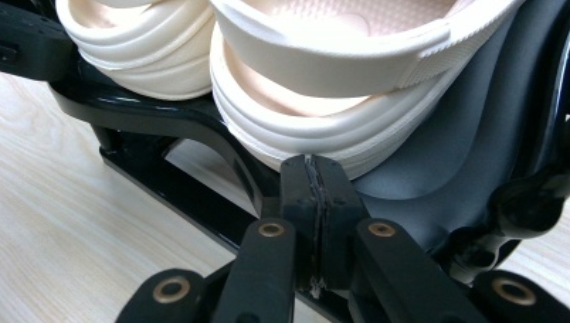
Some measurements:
> Camera-to-surface at x=112, y=254 range? In mm, please.
It's roughly 219 millimeters from the lens.
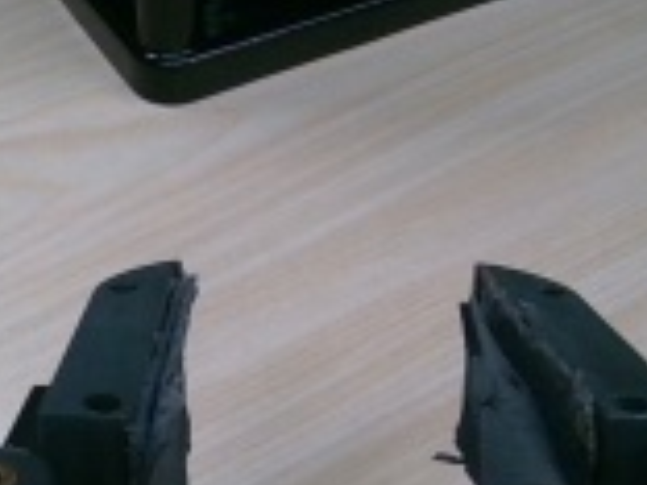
> Camera-to-surface at x=47, y=325 range? In mm, please.
It's roughly 197 millimeters from the lens.
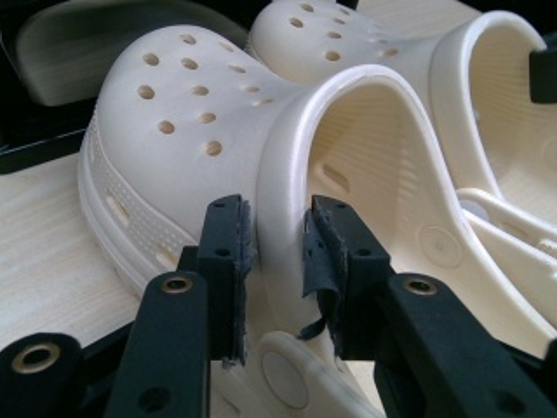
> Camera-to-surface at x=171, y=361 range? In mm, please.
It's roughly 52 millimeters from the lens.
